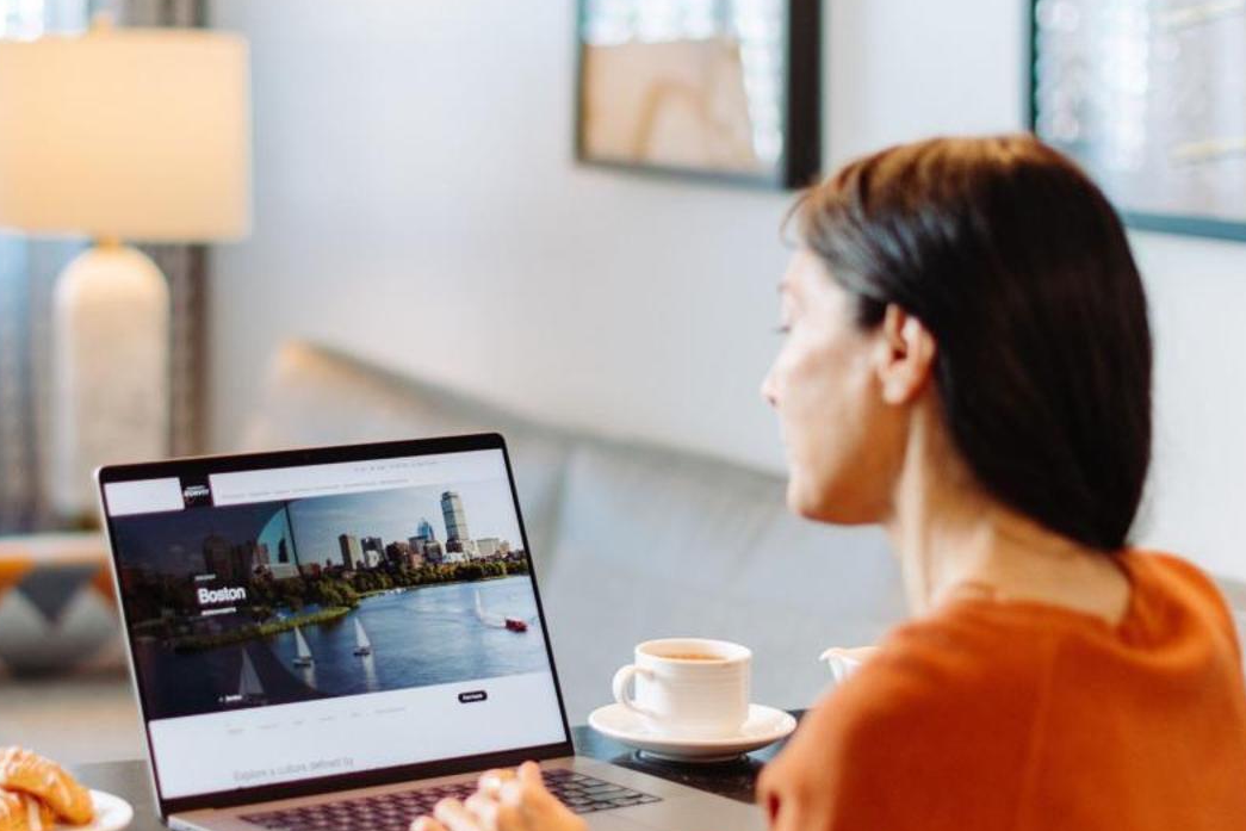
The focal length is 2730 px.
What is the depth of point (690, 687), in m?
1.721
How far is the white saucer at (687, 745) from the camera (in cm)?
170.7
